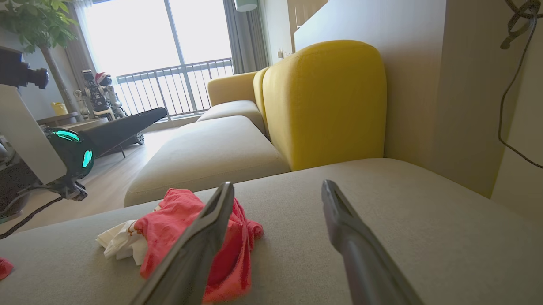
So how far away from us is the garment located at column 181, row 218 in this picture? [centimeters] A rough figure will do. About 31 cm
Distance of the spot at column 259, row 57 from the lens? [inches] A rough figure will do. About 124 in
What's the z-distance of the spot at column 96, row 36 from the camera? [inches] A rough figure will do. About 116 in
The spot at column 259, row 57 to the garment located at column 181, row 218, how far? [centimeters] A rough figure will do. About 319 cm
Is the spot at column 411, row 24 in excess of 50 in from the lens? Nope
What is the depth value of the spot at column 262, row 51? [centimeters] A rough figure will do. About 312 cm
